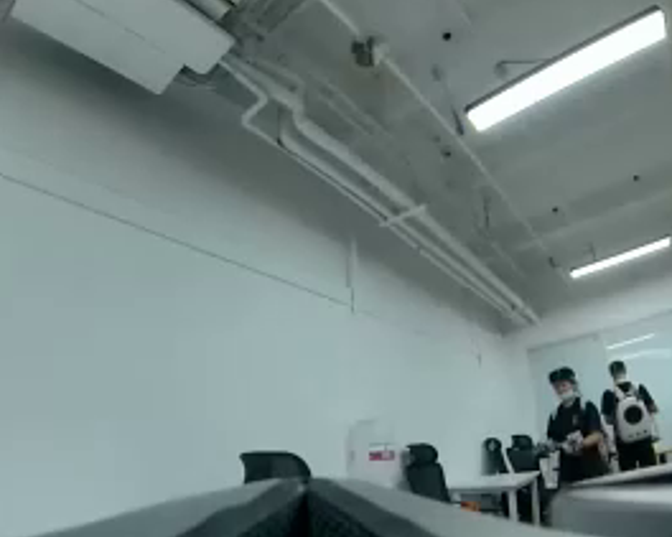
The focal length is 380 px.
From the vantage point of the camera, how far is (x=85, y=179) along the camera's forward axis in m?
1.317

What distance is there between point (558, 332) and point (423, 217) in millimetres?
2894

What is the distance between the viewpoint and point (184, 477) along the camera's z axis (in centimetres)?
125.2

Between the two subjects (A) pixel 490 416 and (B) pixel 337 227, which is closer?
(B) pixel 337 227

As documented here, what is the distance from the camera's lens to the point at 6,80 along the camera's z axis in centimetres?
112.8

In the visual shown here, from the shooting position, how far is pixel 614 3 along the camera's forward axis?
1.763 m

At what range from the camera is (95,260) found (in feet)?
4.131

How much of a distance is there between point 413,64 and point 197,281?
184.5 cm

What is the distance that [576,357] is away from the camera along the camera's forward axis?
405.3cm

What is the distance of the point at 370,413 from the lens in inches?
86.61

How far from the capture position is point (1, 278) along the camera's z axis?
3.161 ft

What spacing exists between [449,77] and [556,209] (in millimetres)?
1866

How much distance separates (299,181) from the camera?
7.977 feet

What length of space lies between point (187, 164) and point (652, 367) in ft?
15.721

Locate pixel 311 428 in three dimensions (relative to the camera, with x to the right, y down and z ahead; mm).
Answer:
(-115, 815, 1842)

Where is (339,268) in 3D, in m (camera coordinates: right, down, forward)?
(0.026, -0.001, 2.432)

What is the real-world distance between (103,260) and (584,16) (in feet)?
9.204

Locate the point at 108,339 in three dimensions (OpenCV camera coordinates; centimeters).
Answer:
(-80.5, 24.6, 120.7)

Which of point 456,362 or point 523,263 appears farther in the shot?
point 523,263

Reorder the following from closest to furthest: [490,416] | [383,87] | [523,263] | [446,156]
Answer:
1. [383,87]
2. [446,156]
3. [490,416]
4. [523,263]

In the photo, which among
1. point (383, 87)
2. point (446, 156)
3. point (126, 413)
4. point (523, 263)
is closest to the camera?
point (126, 413)

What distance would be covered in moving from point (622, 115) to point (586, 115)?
11.32 inches

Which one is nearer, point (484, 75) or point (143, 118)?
point (143, 118)
